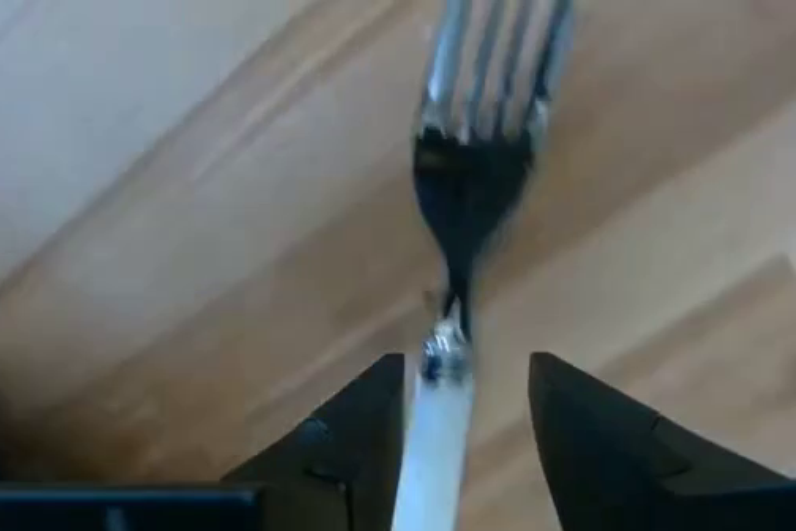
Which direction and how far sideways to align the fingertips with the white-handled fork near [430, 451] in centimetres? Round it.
Left by 1 cm
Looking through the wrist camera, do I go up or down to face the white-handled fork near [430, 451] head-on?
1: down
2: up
1
